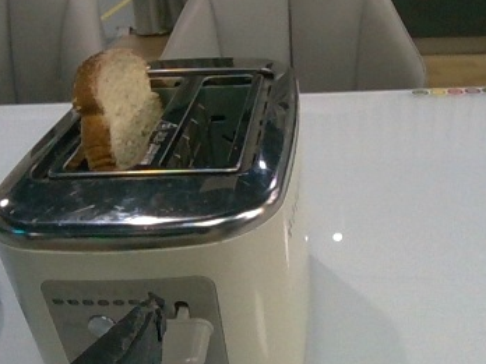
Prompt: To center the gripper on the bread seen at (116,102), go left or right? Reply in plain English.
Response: My answer: left.

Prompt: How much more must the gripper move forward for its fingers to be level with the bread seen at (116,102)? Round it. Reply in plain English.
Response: Still 24cm.

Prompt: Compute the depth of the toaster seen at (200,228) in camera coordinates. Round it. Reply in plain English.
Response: Maybe 25cm.

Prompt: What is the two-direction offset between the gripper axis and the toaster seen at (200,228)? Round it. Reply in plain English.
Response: It's 6cm left and 8cm down.

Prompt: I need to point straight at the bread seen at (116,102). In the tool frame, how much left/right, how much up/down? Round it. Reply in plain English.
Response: It's 14cm left and 6cm down in the gripper's frame.

